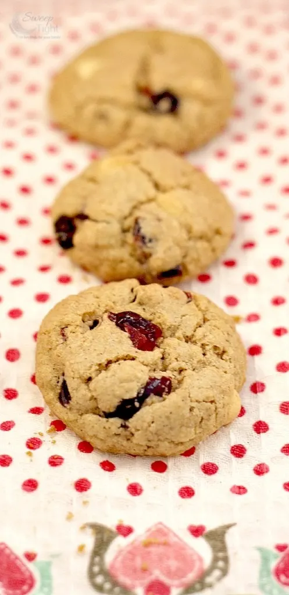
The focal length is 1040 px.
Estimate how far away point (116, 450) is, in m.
0.335
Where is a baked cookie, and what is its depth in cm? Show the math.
Pixel: (140, 366)
Edges: (36, 352), (242, 382)
Size in the image = √((242 - 36)² + (382 - 352)²) = 208 px
Actual size ≈ 6.8 cm
Depth = focal length · actual size / size in the image = 1040 · 6.8 / 208 = 34.0 cm
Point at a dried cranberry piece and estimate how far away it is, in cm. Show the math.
Pixel: (141, 397)
Edges: (106, 418), (170, 379)
Size in the image = √((170 - 106)² + (418 - 379)²) = 75 px
Actual size ≈ 2.4 cm
Depth = focal length · actual size / size in the image = 1040 · 2.4 / 75 = 33.3 cm
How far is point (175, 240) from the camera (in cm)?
38.1
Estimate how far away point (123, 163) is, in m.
0.405
